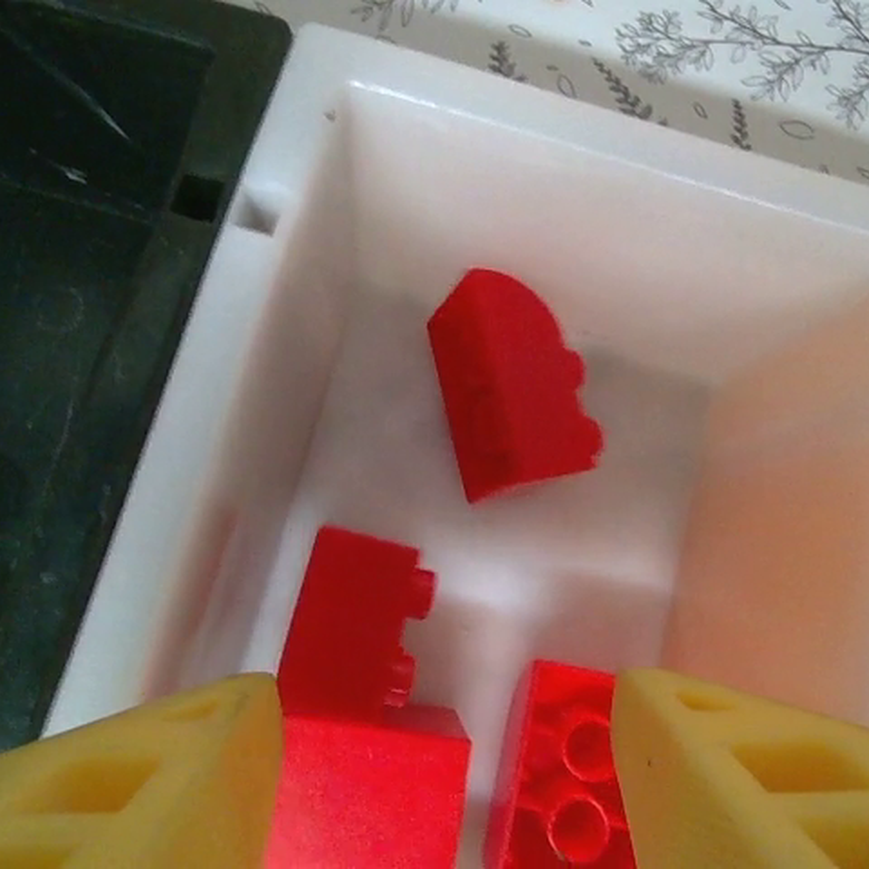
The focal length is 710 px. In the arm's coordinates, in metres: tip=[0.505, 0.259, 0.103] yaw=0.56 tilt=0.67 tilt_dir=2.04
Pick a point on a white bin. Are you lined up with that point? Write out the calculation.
White bin: pixel (634, 172)
Where the gripper would land if lowered vertically: (423, 657)
Error right in the image ≈ 0.032 m
Error up in the image ≈ 0.080 m
Image right, in the arm's axes = (cos(yaw), sin(yaw)) = (cos(0.56), sin(0.56)) = (0.847, 0.531)
Image up, in the arm's axes = (-sin(yaw), cos(yaw)) = (-0.531, 0.847)
Move = error right * image right + error up * image up = 0.032 * (0.847, 0.531) + 0.080 * (-0.531, 0.847) = (-0.015, 0.085) m
Goal = tip + move = (0.505, 0.259) + (-0.015, 0.085) = (0.490, 0.344) m
Distance to move = sqrt((-0.015)^2 + 0.085^2) = 0.086 m
Lined up (within 0.02 m)? 0.086 >= 0.02, so no
